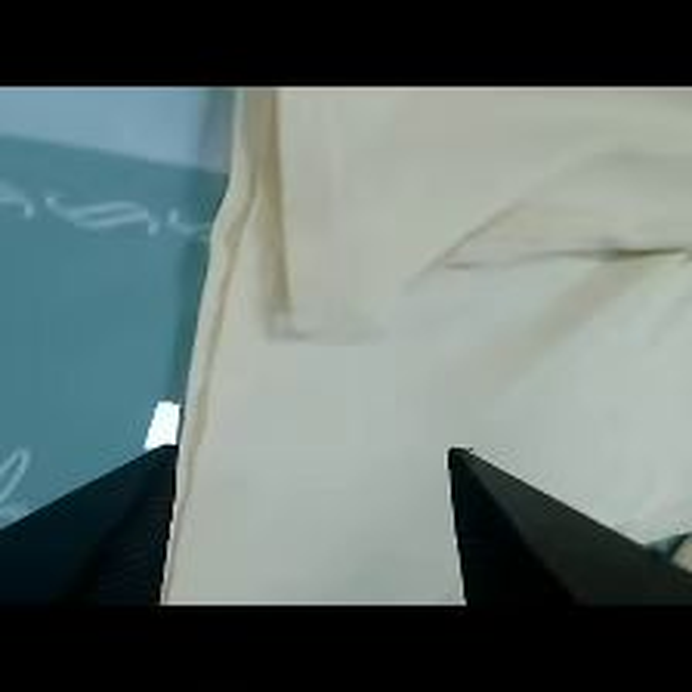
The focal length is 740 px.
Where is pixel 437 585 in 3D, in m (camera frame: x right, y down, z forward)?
(0.065, 0.129, 0.421)

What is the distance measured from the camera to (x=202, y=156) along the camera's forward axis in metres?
0.219

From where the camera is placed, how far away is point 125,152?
207 mm

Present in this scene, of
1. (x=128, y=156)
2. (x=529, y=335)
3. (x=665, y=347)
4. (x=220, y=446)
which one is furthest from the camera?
(x=665, y=347)

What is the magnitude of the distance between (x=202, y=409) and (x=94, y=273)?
70 millimetres

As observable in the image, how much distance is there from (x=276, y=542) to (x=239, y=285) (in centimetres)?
13.4

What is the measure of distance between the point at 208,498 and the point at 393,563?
0.133m

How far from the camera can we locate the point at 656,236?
0.357 metres

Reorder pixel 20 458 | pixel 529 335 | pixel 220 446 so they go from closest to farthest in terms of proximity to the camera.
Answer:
pixel 20 458
pixel 220 446
pixel 529 335

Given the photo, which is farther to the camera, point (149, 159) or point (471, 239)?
point (471, 239)

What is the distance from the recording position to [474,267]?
305 mm

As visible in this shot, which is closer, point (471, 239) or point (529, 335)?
point (471, 239)

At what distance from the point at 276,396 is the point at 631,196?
0.610ft

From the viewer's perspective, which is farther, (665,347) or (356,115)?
(665,347)

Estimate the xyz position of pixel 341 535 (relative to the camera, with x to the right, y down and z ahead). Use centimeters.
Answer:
(0.9, 8.5, 35.3)

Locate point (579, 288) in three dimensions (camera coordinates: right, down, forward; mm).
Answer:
(122, -33, 352)

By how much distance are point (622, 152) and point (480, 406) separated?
5.05 inches

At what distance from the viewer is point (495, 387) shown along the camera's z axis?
35.4 cm

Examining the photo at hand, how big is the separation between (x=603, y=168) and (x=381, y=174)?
0.116m

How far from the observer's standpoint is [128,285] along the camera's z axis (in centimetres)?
22.8

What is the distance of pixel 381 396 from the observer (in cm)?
31.6

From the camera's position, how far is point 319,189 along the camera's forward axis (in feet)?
0.808

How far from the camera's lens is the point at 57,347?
0.227 metres
